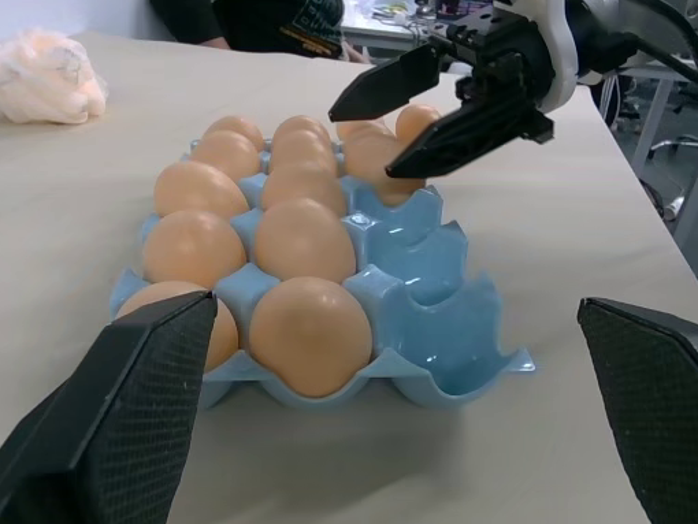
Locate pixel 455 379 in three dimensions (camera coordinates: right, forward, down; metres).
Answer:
(0.037, 0.188, 0.042)

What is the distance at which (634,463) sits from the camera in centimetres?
8.2

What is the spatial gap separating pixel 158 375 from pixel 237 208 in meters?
0.177

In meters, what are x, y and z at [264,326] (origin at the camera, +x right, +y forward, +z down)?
(-0.026, 0.167, 0.020)

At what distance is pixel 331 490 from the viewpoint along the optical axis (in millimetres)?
162

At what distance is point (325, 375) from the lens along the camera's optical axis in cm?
16.6

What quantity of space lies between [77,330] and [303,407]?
0.379 ft

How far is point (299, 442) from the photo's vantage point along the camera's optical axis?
0.178 m

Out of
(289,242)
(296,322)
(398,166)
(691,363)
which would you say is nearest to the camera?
(691,363)

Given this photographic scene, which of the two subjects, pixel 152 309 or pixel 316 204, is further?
pixel 316 204

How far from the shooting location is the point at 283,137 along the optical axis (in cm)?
29.5

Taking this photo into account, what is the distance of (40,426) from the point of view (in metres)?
0.061

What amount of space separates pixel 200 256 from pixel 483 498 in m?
0.127

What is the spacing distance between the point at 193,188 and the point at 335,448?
12.7 cm

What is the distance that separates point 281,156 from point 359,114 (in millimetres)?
74

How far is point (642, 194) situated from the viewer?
406mm

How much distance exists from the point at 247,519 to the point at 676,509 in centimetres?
11.6

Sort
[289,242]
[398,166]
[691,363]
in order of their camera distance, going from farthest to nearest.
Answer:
1. [398,166]
2. [289,242]
3. [691,363]

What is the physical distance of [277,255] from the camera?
7.94 inches

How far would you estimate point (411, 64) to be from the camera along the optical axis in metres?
0.322

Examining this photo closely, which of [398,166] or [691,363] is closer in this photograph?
[691,363]

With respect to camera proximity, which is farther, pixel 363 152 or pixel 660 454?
pixel 363 152

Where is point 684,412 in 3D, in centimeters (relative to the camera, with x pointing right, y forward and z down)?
(4.5, 7.0, 2.0)
